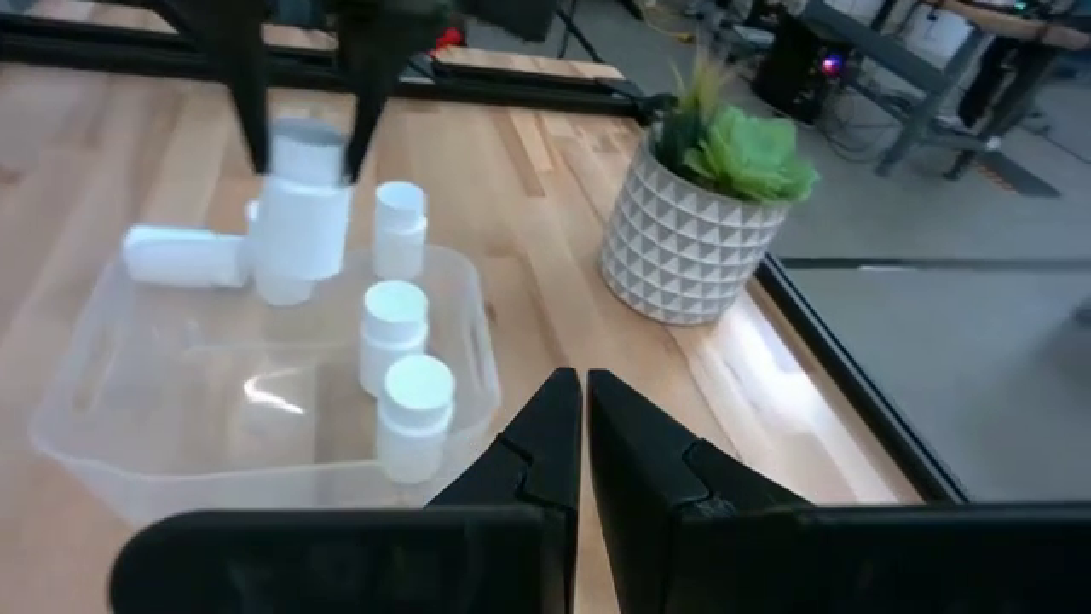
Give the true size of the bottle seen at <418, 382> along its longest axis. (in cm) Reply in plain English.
The span of the bottle seen at <418, 382> along its longest direction is 7.3 centimeters.

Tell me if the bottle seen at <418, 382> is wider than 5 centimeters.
No.

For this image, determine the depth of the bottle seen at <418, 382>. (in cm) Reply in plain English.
As far as I can tell, the bottle seen at <418, 382> is 28.5 centimeters from the camera.

